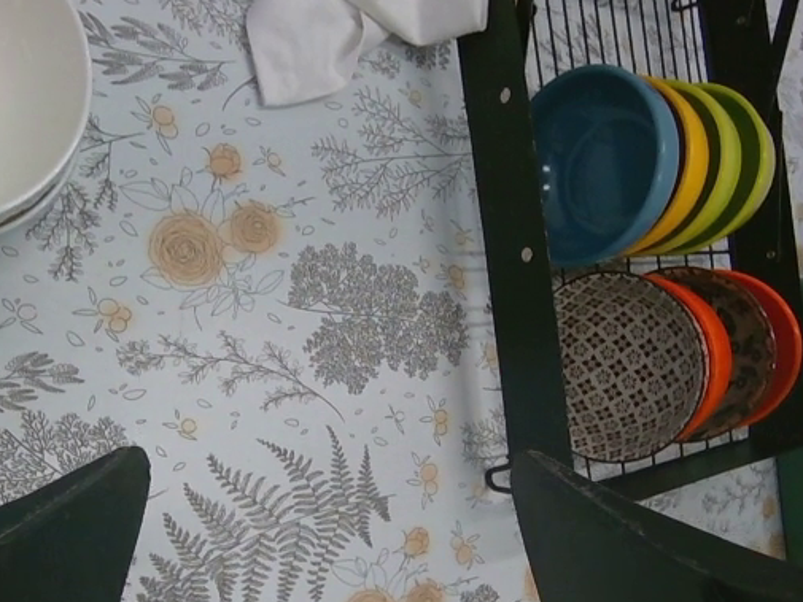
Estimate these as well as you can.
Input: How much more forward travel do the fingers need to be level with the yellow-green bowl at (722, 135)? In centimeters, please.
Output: Roughly 26.8 cm
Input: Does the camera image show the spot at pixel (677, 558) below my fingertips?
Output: Yes
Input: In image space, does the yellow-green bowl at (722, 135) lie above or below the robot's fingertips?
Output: Above
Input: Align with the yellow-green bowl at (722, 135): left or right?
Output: Right
